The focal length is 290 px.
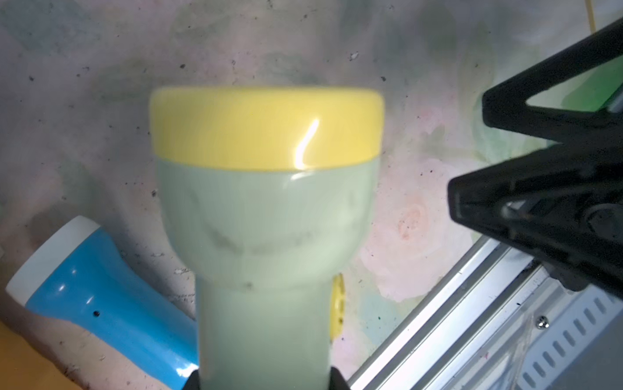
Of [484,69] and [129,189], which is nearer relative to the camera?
[129,189]

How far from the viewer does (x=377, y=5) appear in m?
0.19

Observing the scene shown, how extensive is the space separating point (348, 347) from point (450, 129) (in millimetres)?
157

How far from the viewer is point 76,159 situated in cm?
14.8

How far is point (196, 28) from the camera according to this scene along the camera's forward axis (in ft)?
0.53

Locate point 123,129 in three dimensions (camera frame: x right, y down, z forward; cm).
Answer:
(-10.8, -3.5, 15.4)

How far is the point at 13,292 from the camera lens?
0.365 feet

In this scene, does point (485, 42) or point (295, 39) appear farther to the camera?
point (485, 42)

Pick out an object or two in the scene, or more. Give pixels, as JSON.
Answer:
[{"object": "green torch", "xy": [265, 218]}]

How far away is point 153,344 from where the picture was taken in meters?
0.14

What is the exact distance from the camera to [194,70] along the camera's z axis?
0.16 metres

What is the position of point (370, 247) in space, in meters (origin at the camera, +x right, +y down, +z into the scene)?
(0.038, 0.034, 0.210)

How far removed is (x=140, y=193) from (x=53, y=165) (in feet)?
0.16

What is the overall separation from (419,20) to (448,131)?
2.69 inches

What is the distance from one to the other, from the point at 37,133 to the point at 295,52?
15.2 centimetres

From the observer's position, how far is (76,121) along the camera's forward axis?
14.6 centimetres

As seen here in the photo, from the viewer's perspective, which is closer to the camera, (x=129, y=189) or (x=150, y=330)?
(x=150, y=330)

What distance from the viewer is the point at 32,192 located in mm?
143
